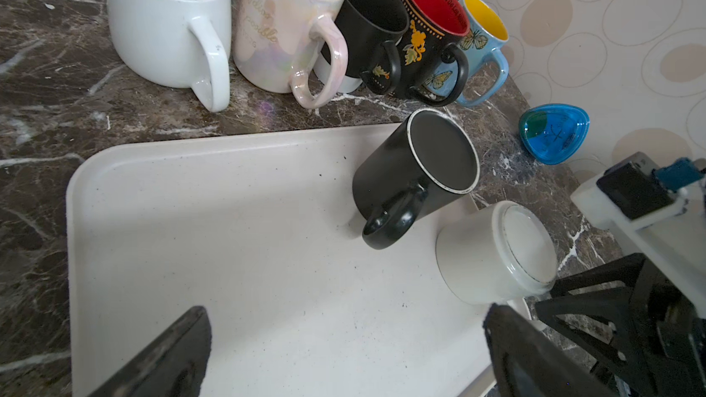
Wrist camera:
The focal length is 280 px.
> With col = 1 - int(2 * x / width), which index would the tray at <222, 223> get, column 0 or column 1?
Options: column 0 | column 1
column 1
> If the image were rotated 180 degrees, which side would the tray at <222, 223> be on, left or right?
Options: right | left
right
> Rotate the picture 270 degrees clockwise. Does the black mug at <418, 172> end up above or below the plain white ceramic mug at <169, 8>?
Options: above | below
above
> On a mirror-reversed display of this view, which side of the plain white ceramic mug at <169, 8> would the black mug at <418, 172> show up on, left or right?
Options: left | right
left
